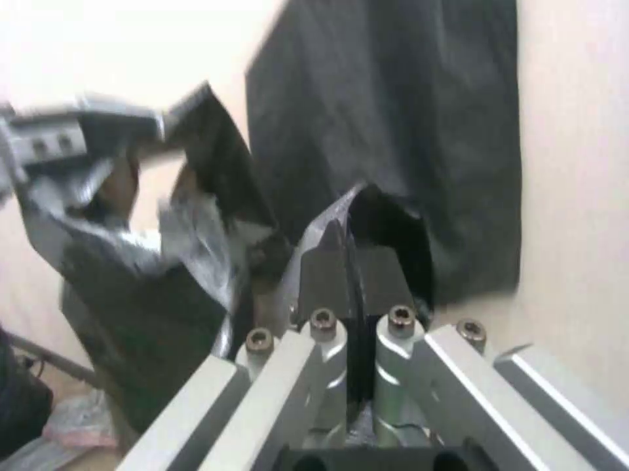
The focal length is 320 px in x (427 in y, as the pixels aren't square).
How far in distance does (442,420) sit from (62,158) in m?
0.171

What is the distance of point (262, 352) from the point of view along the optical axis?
0.273 feet

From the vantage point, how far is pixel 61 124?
0.138 m

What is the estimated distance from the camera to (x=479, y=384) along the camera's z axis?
64mm

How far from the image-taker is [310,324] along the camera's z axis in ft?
0.295

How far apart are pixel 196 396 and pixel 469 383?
57 mm

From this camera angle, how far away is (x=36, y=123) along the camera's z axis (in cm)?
13.5

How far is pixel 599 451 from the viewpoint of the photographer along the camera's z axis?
5.7cm

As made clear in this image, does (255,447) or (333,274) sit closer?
(255,447)

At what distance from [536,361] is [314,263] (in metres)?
0.071

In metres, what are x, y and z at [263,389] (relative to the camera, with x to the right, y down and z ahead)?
(-0.011, 0.025, 0.068)

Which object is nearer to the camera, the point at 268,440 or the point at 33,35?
the point at 268,440

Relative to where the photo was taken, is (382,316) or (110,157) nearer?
(382,316)

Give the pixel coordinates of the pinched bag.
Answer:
(377, 228)

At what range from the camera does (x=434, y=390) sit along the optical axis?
76 millimetres

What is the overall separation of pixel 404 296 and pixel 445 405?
35 millimetres

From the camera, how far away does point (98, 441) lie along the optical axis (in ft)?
2.068

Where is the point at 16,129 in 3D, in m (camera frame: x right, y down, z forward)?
(-0.125, -0.033, 0.132)
